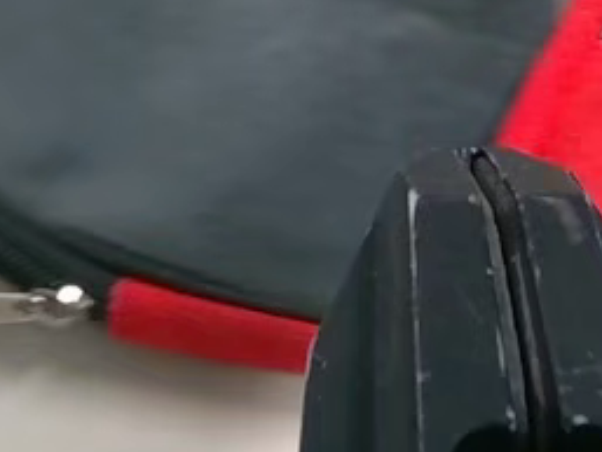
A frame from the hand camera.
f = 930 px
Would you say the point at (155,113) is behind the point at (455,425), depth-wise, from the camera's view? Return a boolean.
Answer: true
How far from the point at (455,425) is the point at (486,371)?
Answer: 0.2 inches
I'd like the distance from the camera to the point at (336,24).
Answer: 8.1 inches
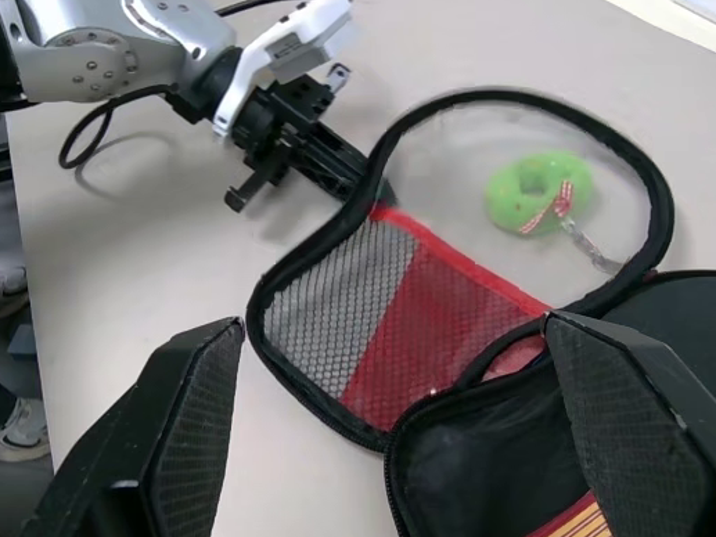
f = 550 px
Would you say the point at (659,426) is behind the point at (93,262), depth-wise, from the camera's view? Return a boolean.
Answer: false
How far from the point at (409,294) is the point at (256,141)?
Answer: 5.2 inches
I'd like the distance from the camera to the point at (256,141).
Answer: 13.2 inches
